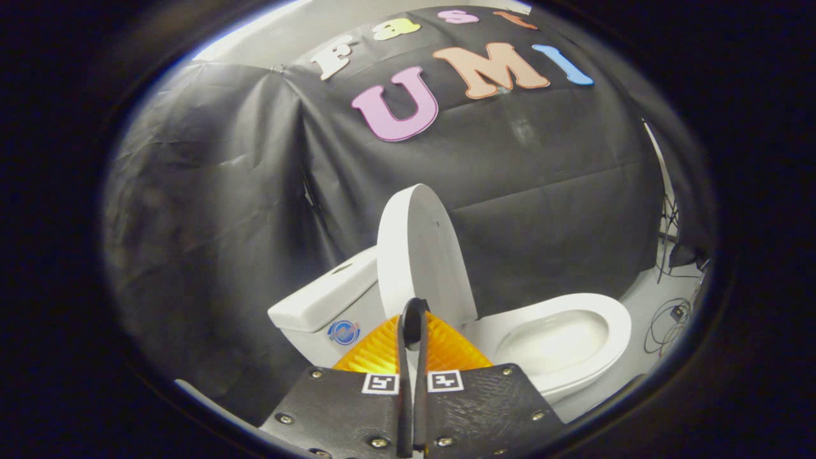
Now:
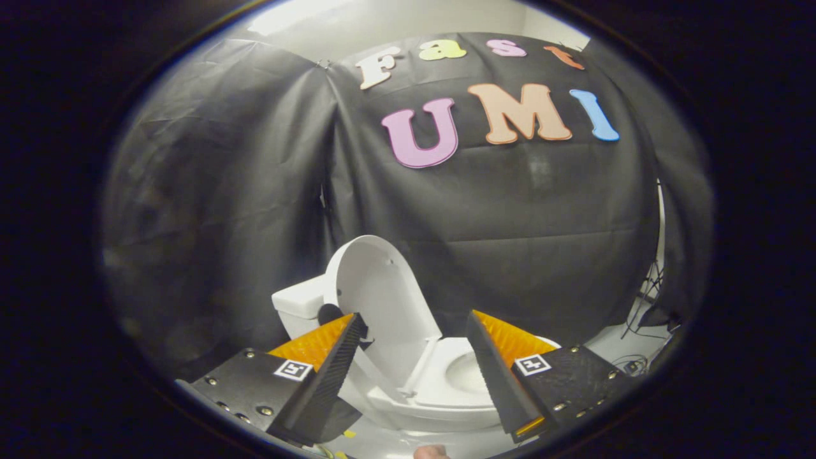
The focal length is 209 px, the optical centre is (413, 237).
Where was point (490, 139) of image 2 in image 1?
[471, 95]
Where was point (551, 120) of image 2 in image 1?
[524, 71]
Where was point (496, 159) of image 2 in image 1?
[482, 114]
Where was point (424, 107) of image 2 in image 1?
[393, 79]
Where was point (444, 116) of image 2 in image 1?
[416, 83]
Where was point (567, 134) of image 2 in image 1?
[545, 81]
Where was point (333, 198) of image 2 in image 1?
[319, 192]
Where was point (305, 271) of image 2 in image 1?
[306, 275]
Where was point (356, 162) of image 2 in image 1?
[334, 149]
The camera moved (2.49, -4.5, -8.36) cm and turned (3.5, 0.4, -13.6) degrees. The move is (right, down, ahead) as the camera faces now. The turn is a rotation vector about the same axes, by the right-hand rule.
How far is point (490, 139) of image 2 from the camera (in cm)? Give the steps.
Match in image 1: (471, 95)
Lens distortion: too large to triangulate
Estimated depth ≈ 64.2 cm
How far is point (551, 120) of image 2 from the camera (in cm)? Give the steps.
Match in image 1: (524, 71)
Lens distortion: too large to triangulate
Estimated depth ≈ 53.4 cm
